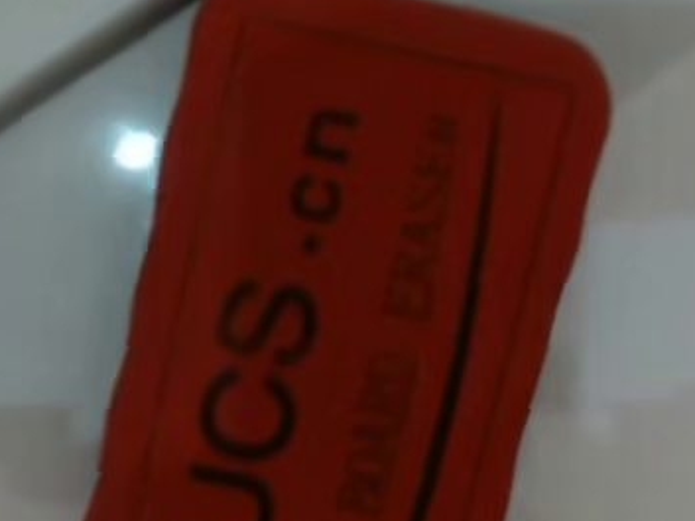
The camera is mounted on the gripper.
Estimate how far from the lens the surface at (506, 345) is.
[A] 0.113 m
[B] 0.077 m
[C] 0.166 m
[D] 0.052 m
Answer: [C]
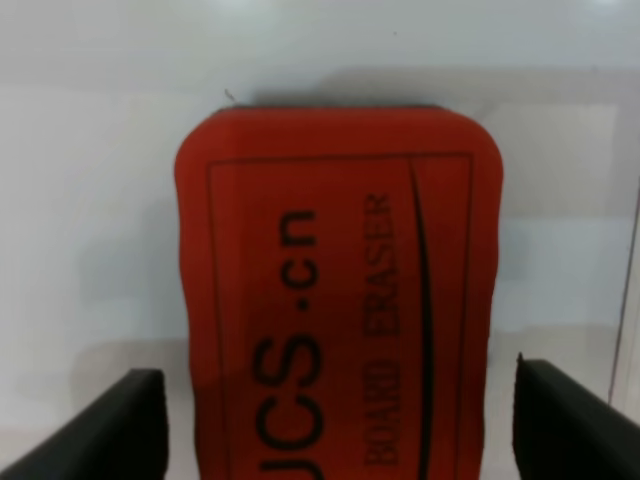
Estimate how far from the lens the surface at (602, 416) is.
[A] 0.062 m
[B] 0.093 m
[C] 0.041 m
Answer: [B]
